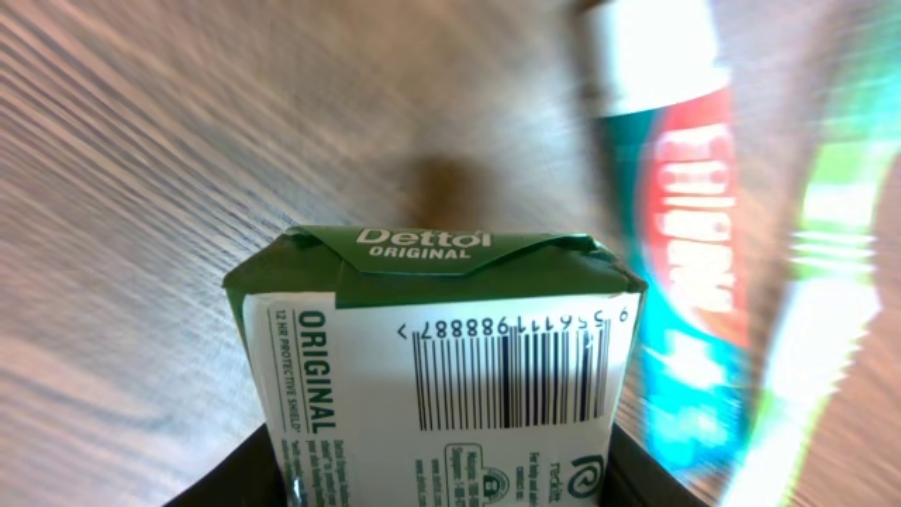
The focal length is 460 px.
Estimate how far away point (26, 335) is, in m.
0.137
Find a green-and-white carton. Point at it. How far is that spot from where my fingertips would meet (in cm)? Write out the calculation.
Where the fingertips would meet: pixel (446, 417), depth ≈ 9.5 cm
Green-and-white carton: pixel (439, 340), depth ≈ 5.5 cm
Ahead = object depth - fingertip depth = 5.5 - 9.5 = -4.0 cm
Right of the fingertips ≈ 0.0 cm
Down from the fingertips ≈ -2.4 cm
Straight-line distance = √(ahead² + right² + down²) = √((-4.0)² + 0.0² + (-2.4)²) = 4.7 cm
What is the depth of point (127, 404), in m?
0.147
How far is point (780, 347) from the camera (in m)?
0.143
